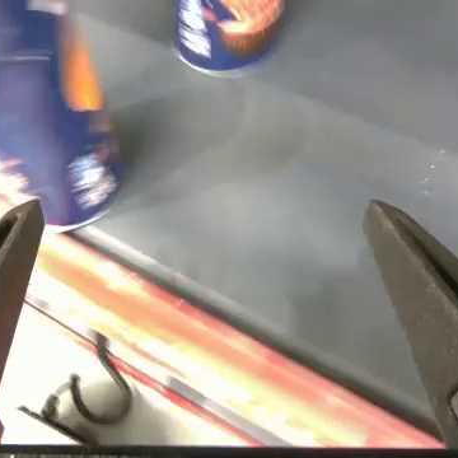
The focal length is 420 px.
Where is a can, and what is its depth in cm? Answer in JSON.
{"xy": [225, 27], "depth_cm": 23.1}
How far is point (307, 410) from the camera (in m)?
0.186
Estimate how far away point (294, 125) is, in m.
0.244
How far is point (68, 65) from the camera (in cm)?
14.7
